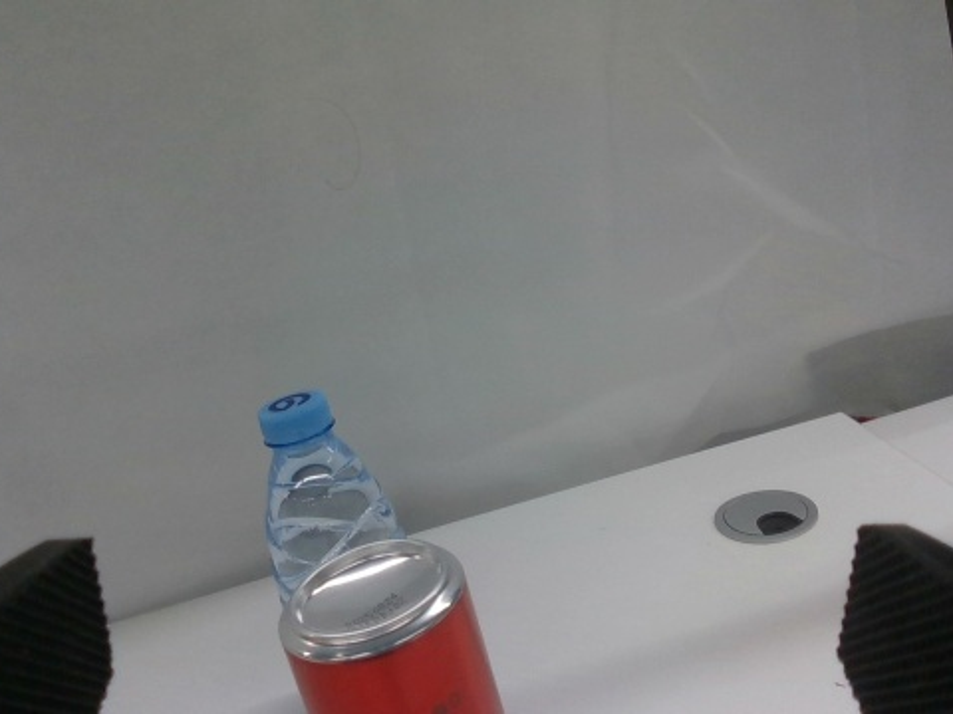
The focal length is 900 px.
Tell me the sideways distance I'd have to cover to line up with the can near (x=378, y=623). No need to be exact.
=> left 1 in
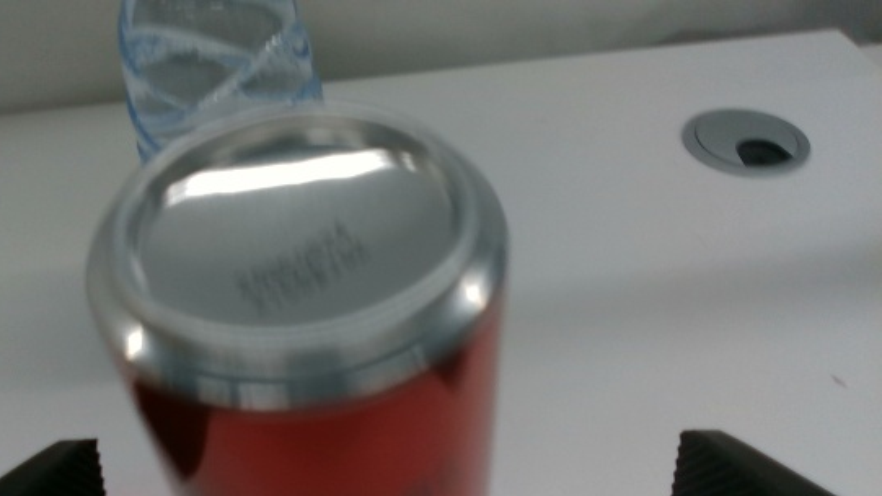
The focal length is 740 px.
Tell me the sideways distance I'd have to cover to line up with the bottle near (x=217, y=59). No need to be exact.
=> left 2 in
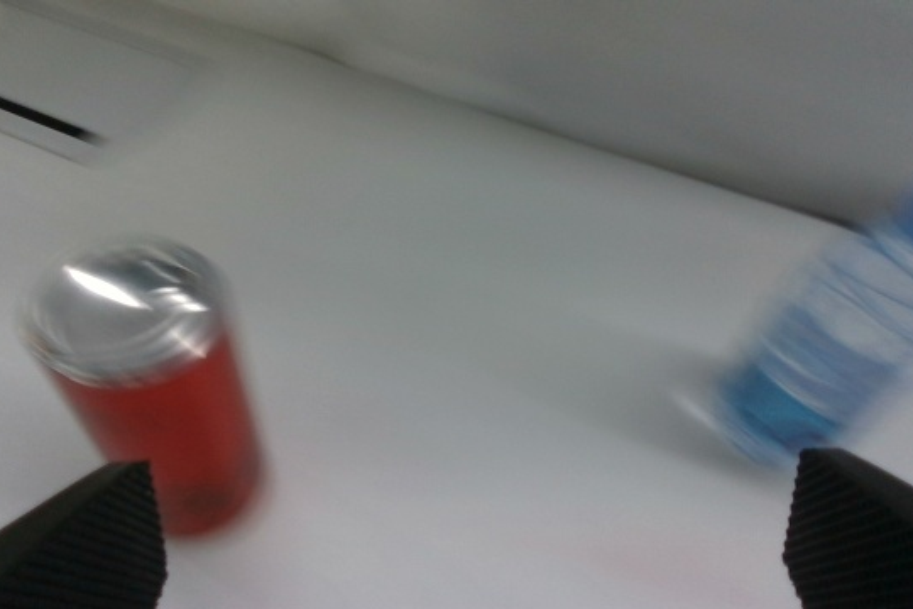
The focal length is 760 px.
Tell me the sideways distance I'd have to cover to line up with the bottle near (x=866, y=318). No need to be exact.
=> right 6 in
